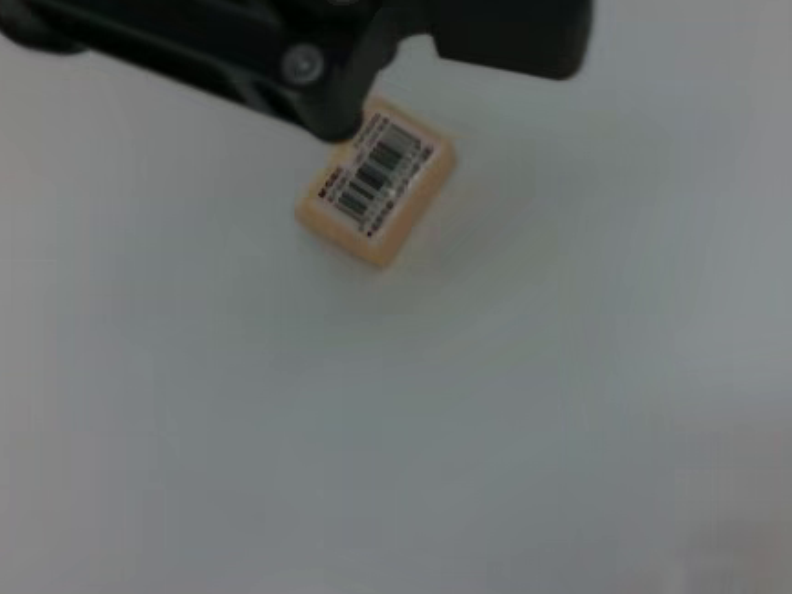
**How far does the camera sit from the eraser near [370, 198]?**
It's roughly 23.6 centimetres from the lens.

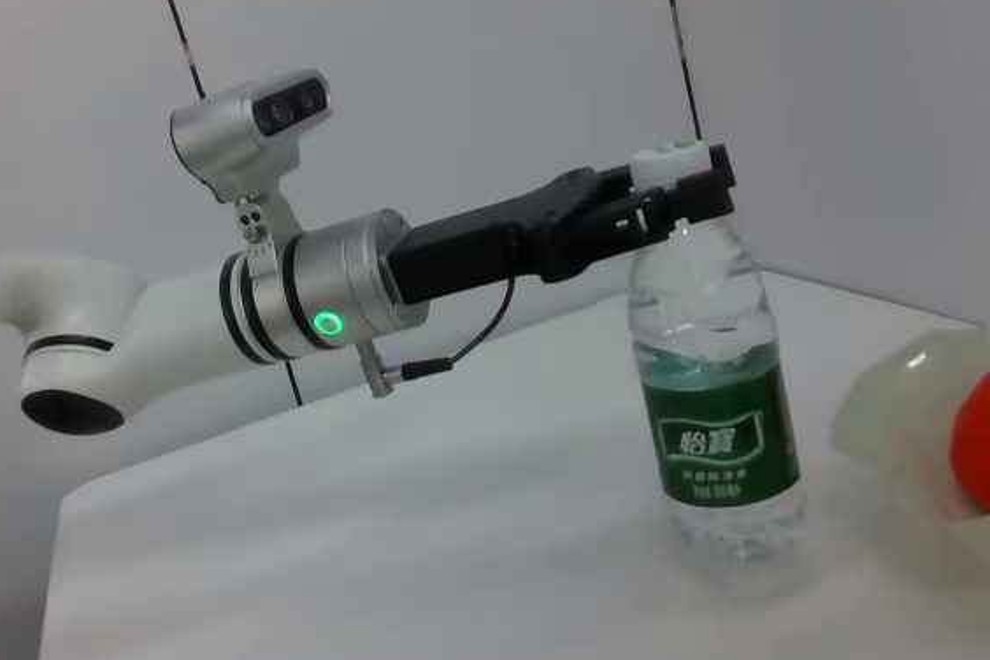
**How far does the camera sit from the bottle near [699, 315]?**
It's roughly 44.7 centimetres from the lens.

